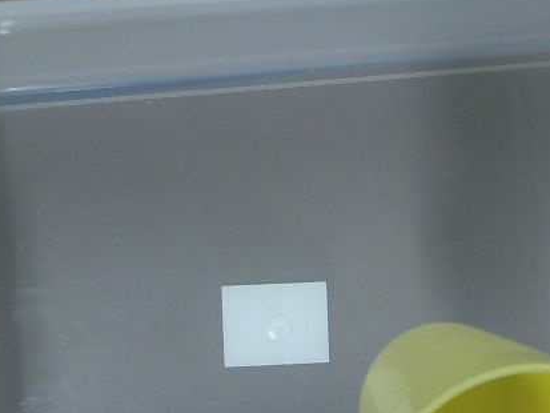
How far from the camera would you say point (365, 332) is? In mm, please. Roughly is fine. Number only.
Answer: 267
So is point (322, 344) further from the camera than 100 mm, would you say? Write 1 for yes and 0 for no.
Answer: 1
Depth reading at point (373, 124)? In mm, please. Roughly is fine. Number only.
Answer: 260
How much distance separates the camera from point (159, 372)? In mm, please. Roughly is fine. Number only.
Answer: 272
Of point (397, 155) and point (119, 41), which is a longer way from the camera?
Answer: point (397, 155)
